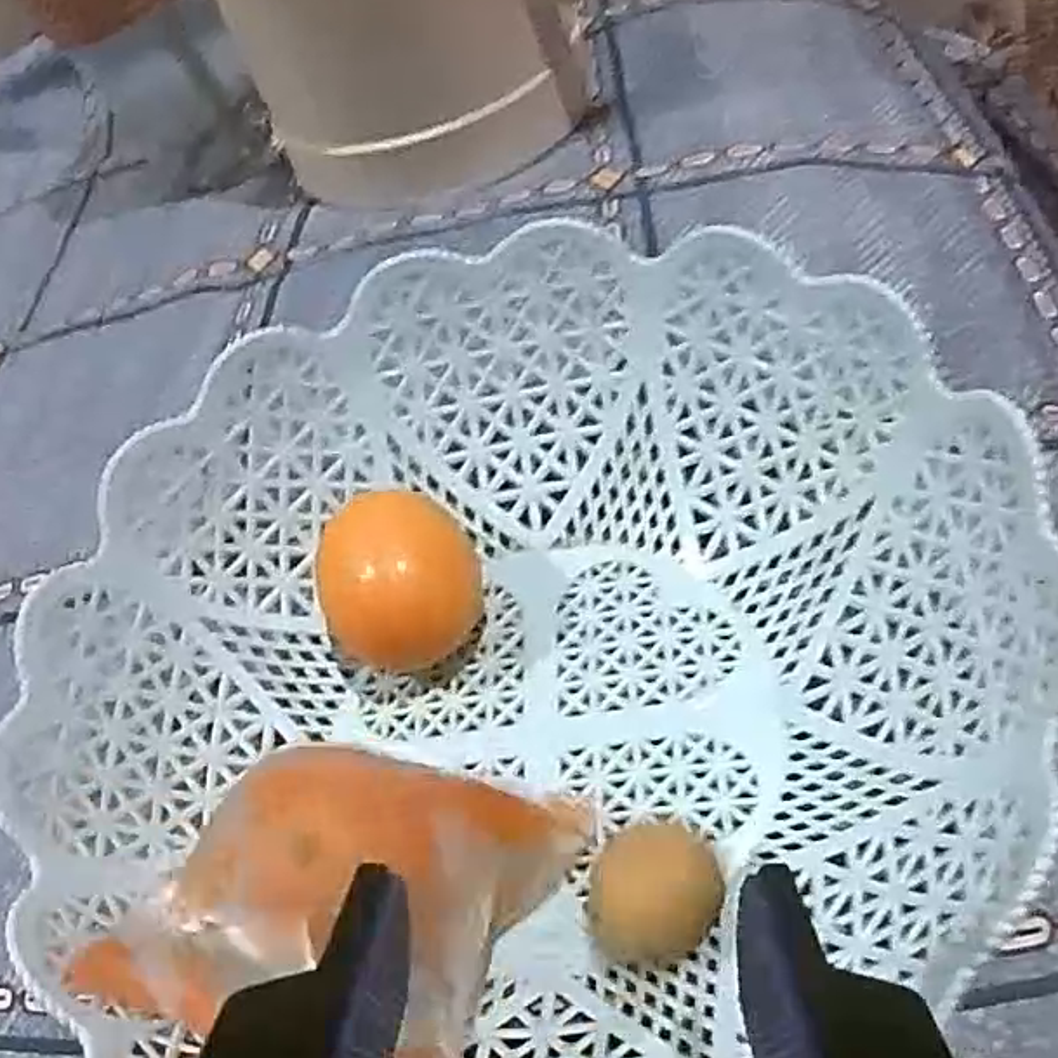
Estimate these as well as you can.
How much is the width of the orange fruit at (400, 579), in centimeters?

3.8 cm.

For my depth test, please say which of the small tan fruit at (655, 886) and the orange fruit at (400, 579) is the farther object.

The orange fruit.

So how far away from us is the basket in this picture, in centimeters?

22.5 cm.

Compute the norm of the vector from the orange fruit at (400, 579) to the small tan fruit at (655, 886). I need it in centimeters.

8.7 cm.

